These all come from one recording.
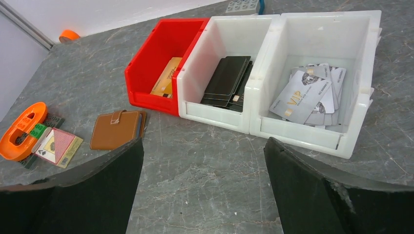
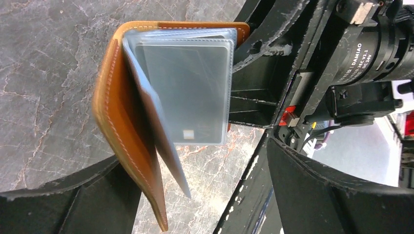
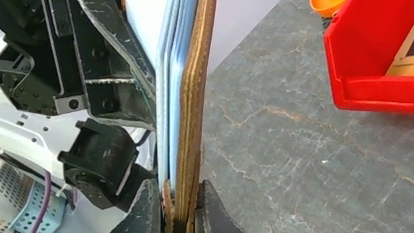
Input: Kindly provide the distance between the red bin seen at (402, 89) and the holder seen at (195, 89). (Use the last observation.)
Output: 25.8 centimeters
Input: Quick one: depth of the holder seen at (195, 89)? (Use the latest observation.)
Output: 11.4 centimeters
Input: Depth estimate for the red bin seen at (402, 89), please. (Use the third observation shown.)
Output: 32.5 centimeters
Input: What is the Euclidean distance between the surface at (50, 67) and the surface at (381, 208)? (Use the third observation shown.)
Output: 28.0 centimeters
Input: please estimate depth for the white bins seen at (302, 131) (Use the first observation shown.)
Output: 25.3 centimeters
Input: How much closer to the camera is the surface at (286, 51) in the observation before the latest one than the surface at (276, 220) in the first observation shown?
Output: 13.0 centimeters
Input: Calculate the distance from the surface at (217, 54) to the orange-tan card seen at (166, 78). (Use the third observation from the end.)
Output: 11.6 centimeters
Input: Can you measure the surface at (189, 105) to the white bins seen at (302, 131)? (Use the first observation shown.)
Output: 16.7 centimeters
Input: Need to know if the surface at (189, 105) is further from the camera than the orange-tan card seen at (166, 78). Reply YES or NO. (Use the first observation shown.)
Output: NO
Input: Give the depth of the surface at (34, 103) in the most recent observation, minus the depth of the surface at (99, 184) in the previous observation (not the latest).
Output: 29.0 centimeters
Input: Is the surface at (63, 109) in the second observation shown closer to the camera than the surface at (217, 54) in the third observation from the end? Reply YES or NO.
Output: YES
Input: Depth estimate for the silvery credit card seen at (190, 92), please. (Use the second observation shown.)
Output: 12.2 centimeters
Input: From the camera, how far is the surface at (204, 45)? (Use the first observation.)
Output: 35.3 centimeters
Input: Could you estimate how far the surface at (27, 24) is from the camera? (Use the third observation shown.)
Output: 31.0 centimeters
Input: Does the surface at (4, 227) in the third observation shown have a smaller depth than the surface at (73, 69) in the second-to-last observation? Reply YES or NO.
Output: NO
